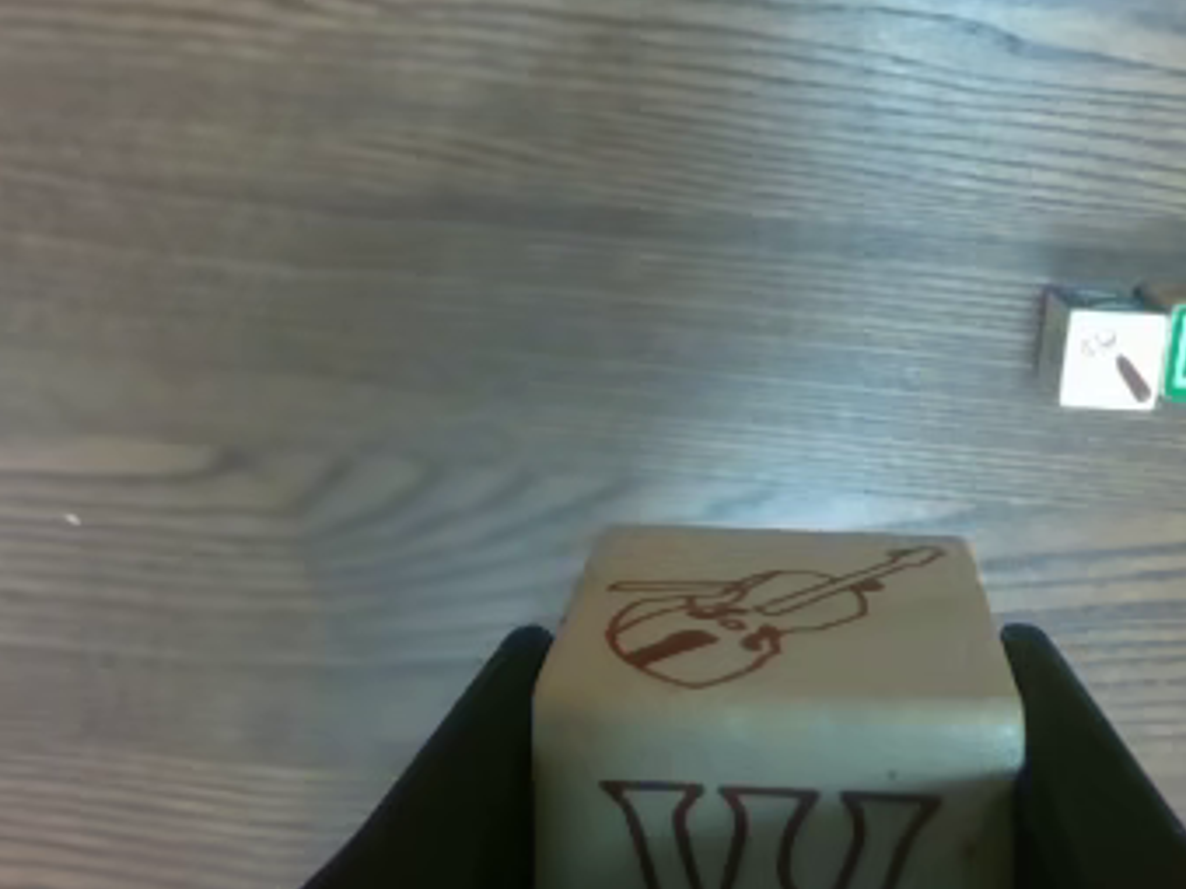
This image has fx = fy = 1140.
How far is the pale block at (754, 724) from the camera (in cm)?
7.6
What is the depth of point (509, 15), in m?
0.344
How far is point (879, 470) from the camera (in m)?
0.380
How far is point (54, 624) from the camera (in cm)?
39.1
